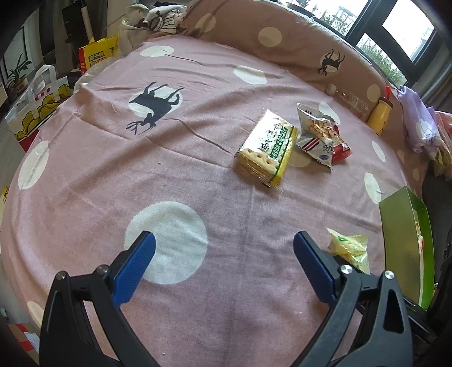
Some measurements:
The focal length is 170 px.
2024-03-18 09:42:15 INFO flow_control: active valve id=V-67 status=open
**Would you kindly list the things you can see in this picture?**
There is a patterned cloth, several snack-like packets, a green box, some plastic bags and a pair of gripper fingers.

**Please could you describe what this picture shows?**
A black gripper with blue tips is held over a table covered with a pinkish cloth printed with pale dots and dark animal shapes, with a few small packets lying on it.

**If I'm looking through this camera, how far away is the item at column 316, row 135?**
~19.7 cm

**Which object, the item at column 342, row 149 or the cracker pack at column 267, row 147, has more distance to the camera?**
The item at column 342, row 149

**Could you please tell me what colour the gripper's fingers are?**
Black with blue tips

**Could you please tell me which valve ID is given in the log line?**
The valve ID given in the log line is V-67.

